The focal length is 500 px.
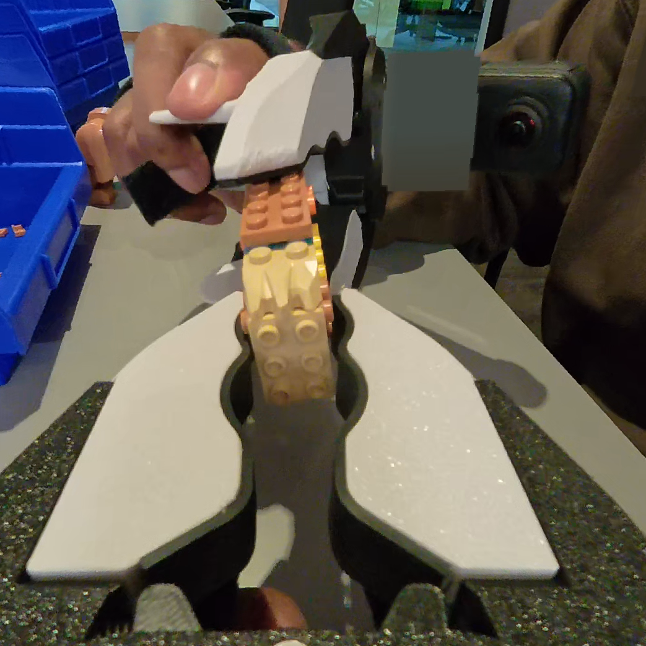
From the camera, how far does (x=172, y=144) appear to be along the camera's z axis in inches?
7.16

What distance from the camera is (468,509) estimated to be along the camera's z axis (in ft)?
0.234

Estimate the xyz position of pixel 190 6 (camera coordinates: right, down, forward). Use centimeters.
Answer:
(-57.3, -133.6, 210.6)

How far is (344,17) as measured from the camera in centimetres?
16.8

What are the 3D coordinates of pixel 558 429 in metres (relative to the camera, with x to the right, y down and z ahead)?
(0.122, 0.056, 0.268)

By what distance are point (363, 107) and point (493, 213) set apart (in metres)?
0.251

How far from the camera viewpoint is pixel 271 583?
189 mm

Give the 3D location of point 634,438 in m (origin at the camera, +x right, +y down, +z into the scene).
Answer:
(0.198, 0.075, 0.332)

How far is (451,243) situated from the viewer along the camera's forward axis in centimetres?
42.6

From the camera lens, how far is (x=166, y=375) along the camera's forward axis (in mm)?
94

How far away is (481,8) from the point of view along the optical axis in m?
4.456

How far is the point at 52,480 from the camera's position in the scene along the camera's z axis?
72 mm

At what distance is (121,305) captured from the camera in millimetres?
320
